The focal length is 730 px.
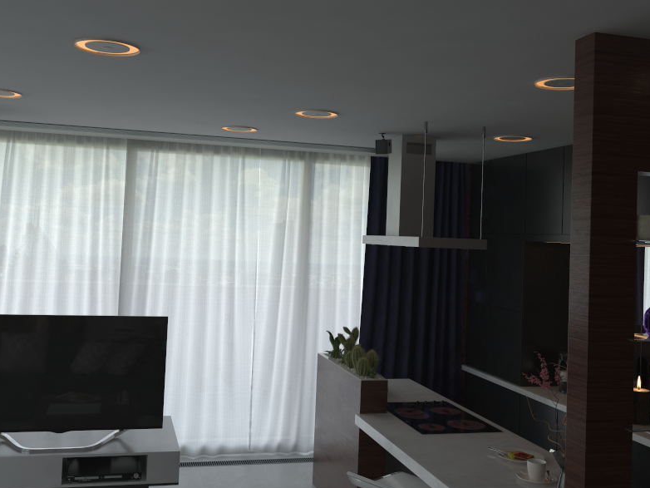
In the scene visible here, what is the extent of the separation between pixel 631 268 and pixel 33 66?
2.62 metres

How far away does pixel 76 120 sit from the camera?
16.1 feet

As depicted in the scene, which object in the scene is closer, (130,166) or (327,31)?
(327,31)

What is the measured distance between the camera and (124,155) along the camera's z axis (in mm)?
5906

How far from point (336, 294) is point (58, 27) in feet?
13.5

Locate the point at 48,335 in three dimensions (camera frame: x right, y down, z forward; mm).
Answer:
(-1686, 556, 4494)

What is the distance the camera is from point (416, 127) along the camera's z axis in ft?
15.2

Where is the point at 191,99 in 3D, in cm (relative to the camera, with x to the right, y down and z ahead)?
(-72, -78, 394)

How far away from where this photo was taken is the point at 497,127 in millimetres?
4501

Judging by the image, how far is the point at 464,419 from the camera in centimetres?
455

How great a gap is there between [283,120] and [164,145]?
1749 mm

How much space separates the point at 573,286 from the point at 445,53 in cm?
98

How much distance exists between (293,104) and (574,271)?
1.98 m

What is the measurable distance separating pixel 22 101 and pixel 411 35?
2657mm

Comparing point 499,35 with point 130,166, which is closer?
point 499,35

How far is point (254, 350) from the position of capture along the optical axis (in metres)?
6.18

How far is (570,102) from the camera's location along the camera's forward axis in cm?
363

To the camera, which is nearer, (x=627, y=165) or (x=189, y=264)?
(x=627, y=165)

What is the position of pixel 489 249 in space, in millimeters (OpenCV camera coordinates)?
(1384, 46, 6195)

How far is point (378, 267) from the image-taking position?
21.1 feet

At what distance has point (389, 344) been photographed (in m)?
6.46

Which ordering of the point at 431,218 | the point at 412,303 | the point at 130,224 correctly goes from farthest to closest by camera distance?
the point at 412,303
the point at 130,224
the point at 431,218

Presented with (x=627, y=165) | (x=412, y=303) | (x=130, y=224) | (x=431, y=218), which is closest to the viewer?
(x=627, y=165)
